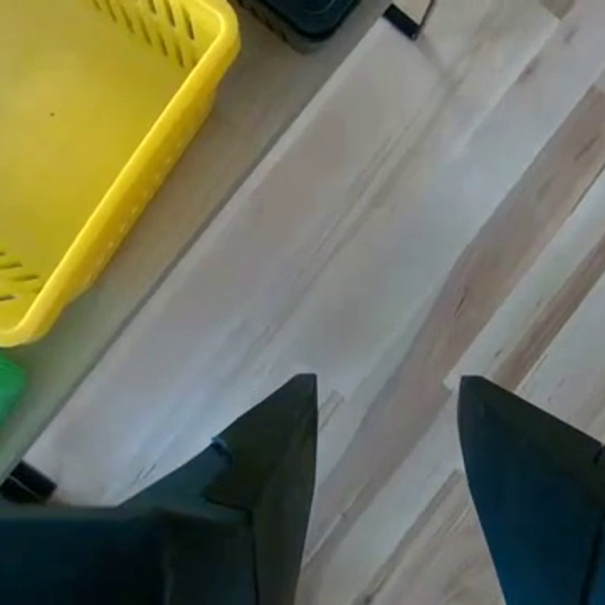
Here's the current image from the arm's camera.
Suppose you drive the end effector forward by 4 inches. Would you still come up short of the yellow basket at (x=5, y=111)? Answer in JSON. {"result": true}
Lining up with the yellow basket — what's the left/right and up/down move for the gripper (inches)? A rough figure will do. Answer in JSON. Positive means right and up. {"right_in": -6, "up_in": 2}
